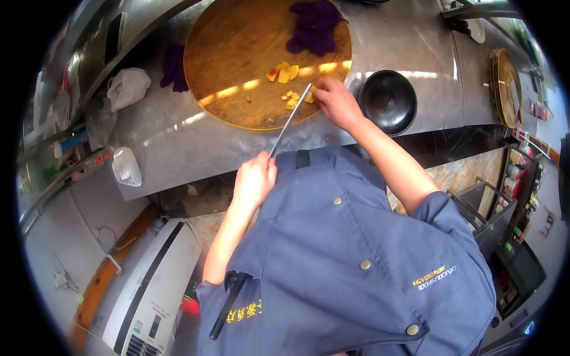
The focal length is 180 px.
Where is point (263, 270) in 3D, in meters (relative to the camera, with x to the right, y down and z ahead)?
(-0.045, 0.122, 0.222)

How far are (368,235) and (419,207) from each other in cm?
15.7

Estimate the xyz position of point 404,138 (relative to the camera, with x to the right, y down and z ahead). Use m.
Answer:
(0.946, -0.366, 1.375)

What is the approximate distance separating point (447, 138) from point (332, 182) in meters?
1.880

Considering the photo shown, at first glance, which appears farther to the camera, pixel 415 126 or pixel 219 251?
pixel 415 126

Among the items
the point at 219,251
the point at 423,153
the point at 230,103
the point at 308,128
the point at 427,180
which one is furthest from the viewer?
the point at 423,153

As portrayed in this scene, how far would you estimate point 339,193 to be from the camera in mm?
268

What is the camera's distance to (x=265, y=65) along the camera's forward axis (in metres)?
0.409

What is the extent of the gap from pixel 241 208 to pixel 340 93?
325 mm

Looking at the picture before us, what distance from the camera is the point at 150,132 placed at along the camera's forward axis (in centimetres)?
54.5

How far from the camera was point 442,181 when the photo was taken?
1564 mm

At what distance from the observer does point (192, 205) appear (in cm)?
167.8

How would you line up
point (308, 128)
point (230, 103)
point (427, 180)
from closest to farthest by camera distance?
1. point (427, 180)
2. point (230, 103)
3. point (308, 128)

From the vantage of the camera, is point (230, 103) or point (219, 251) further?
point (230, 103)

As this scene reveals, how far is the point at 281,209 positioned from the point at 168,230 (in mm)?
1884

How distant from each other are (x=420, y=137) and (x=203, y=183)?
6.885 ft

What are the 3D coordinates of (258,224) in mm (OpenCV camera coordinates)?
(-66, 77, 309)

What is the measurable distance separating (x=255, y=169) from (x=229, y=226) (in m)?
0.132

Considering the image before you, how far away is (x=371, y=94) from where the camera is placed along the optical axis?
49.3 cm

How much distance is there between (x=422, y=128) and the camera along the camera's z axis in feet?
1.851

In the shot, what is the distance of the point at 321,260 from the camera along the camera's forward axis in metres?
0.214

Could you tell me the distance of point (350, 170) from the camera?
0.407m

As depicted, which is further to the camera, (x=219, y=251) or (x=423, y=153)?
(x=423, y=153)
